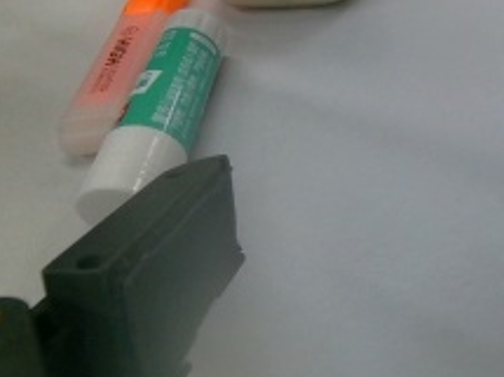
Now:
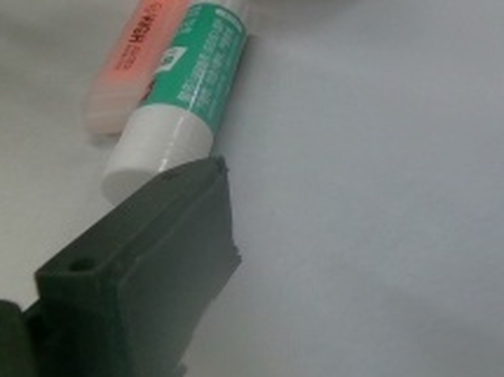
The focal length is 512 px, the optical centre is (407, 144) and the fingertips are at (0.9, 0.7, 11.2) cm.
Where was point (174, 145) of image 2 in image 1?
[148, 165]
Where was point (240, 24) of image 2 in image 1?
[214, 47]
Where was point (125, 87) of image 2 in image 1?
[101, 109]
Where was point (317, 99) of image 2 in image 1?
[290, 119]
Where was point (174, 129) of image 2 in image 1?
[149, 150]
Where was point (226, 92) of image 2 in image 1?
[200, 113]
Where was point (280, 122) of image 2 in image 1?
[253, 142]
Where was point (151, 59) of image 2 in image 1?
[126, 82]
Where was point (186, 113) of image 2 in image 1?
[160, 134]
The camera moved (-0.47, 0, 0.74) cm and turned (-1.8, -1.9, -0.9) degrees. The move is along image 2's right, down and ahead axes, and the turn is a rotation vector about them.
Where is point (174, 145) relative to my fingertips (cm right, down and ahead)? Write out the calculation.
Match in image 1: (148, 165)
Lens distortion: small
With the camera's turn undone = (148, 165) rotated by (1.8, 1.9, 0.9) degrees = (169, 145)
Parallax in x = 169 - 174 = -5 px, too small to triangulate
Estimated depth ~ 14.9 cm
Right of the camera = (x - centre x) * depth / focal length = (174 - 407) * 14.9 / 512 = -6.8 cm
Down from the camera = (y - centre y) * depth / focal length = (145 - 144) * 14.9 / 512 = 0.0 cm
Offset = (right, down, depth) - fingertips = (-6.8, 0.0, 14.9) - (0.9, 0.7, 11.2) = (-7.7, -0.7, 3.7) cm
Would the fingertips close on that exact spot? no
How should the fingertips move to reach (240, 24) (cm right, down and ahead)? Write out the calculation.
Match in image 1: (214, 47)
Lens distortion: small
With the camera's turn undone = (214, 47) rotated by (1.8, 1.9, 0.9) degrees = (234, 29)
Parallax in x = 234 - 240 = -6 px, too small to triangulate
Estimated depth ~ 19.9 cm
Right of the camera = (x - centre x) * depth / focal length = (240 - 407) * 19.9 / 512 = -6.5 cm
Down from the camera = (y - centre y) * depth / focal length = (24 - 144) * 19.9 / 512 = -4.7 cm
Offset = (right, down, depth) - fingertips = (-6.5, -4.7, 19.9) - (0.9, 0.7, 11.2) = (-7.4, -5.4, 8.7) cm
Would the fingertips close on that exact spot? no
